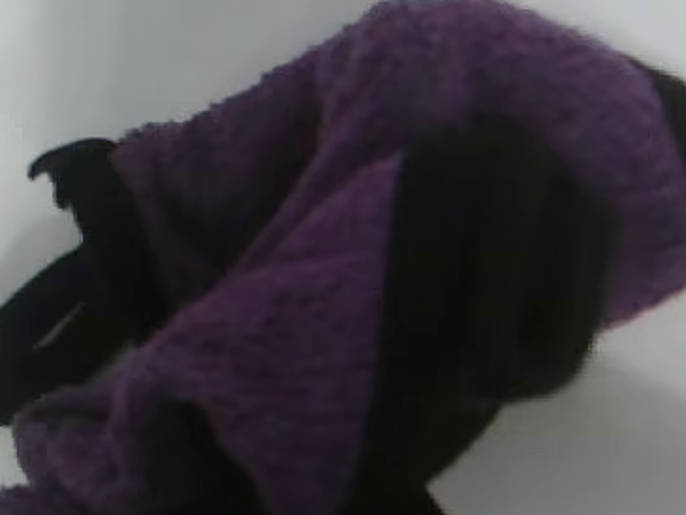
**If I'm looking through this camera, how far away is the spot at pixel (470, 96)?**
approximately 11.4 cm

**what is distance of the spot at pixel (561, 78) to the camera**
approximately 11.3 cm

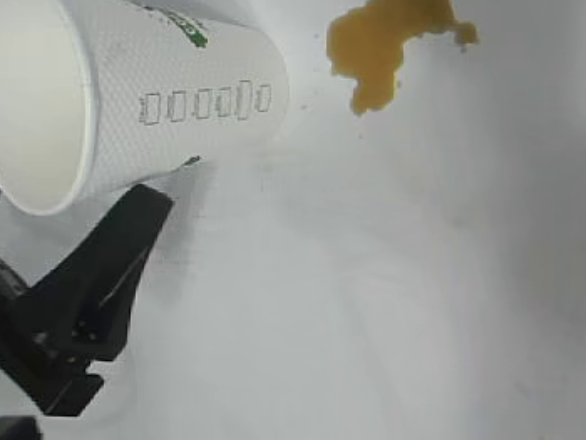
**If I'm looking through this camera, how far away is the spot at pixel (437, 385)?**
approximately 35.4 cm

**what is distance of the spot at pixel (432, 17) to the camera**
approximately 33.5 cm

